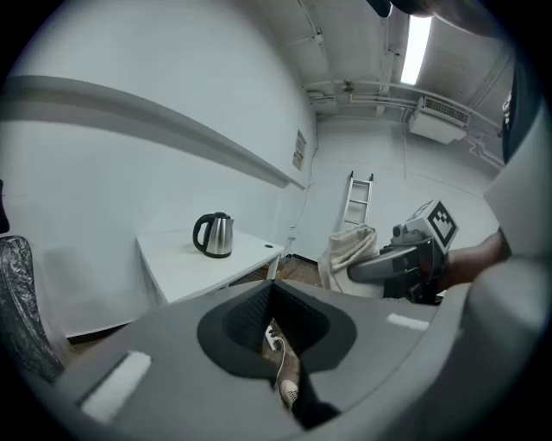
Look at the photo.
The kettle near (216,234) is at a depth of 2.0 feet.
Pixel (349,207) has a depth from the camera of 7.0 feet.
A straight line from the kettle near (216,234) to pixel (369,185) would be 7.8 feet long.
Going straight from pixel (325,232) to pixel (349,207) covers 2.1 feet.
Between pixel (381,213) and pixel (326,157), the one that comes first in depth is pixel (381,213).
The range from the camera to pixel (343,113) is 6.3 feet.
